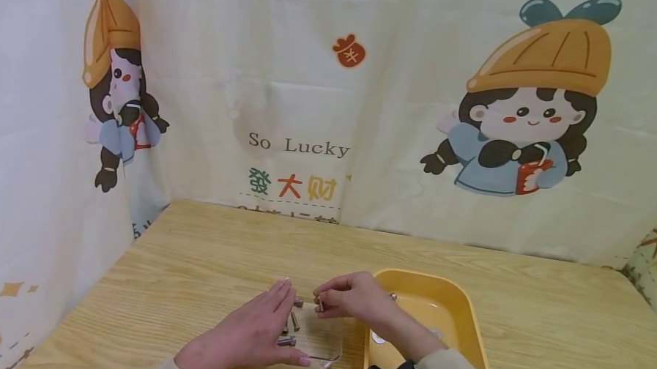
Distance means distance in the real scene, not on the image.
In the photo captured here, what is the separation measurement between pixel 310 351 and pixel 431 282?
22.6 cm

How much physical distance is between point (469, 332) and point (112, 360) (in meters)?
0.534

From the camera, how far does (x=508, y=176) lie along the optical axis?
653mm

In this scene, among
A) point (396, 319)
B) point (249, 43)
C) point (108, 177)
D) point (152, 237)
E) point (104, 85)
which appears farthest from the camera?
point (152, 237)

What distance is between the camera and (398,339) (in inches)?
16.13

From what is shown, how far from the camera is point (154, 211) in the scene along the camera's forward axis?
77.6 cm

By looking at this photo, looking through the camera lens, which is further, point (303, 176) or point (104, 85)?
point (303, 176)

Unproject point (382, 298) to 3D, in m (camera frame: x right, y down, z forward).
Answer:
(0.068, 0.162, 0.442)

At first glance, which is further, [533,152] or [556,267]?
[556,267]

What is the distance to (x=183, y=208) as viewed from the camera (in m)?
0.778

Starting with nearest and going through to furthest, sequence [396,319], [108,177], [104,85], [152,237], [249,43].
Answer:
[396,319] → [104,85] → [108,177] → [249,43] → [152,237]

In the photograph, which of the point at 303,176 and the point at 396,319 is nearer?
the point at 396,319

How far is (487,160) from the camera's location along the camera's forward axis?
642 mm

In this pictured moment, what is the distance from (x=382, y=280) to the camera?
58.5 cm

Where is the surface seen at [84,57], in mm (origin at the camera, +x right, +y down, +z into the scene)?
(-322, -186, 425)

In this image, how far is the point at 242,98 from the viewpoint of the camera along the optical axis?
0.657m

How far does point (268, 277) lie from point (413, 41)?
1.723ft

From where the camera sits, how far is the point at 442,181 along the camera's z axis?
0.698 metres

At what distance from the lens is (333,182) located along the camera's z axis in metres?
0.741

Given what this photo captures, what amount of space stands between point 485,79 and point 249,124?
1.438 ft

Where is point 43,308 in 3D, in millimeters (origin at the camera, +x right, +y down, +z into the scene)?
(-409, 199, 466)

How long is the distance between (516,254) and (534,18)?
1.673ft

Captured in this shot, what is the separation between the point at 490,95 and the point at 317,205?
415 millimetres
